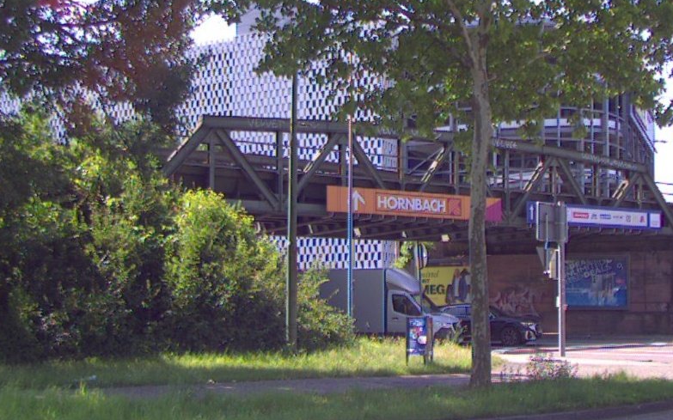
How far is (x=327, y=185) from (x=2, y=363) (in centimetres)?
1830

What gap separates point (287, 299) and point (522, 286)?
2847cm

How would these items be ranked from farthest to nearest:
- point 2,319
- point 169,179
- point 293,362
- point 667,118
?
1. point 169,179
2. point 2,319
3. point 293,362
4. point 667,118

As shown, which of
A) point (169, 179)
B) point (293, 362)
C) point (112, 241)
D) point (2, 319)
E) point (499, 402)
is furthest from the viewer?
point (169, 179)

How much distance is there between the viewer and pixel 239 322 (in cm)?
2231

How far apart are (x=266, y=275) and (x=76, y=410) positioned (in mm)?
13637

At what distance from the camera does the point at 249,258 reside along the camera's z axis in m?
26.4

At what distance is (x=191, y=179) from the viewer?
33.1m

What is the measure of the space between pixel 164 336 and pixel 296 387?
8405 mm

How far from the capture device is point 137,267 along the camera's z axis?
74.8 ft

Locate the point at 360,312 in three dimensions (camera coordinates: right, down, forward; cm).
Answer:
(86, 366, 3113)

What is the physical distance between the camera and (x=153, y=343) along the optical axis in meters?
21.1

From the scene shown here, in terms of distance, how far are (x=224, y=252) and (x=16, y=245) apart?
5.64 m

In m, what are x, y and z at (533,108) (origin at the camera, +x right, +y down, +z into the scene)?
(4.15, -2.04, 18.25)

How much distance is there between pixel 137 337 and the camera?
68.4 ft

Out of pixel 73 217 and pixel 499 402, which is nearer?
pixel 499 402

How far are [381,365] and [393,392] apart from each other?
5.80m

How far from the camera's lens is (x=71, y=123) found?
1583 cm

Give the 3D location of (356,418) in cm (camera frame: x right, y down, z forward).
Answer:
(24, 250, 1036)

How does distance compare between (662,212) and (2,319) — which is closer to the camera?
(2,319)

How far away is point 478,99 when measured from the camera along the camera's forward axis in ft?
45.8

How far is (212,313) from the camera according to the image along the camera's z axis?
21.9 metres

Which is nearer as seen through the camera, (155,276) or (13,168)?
(13,168)
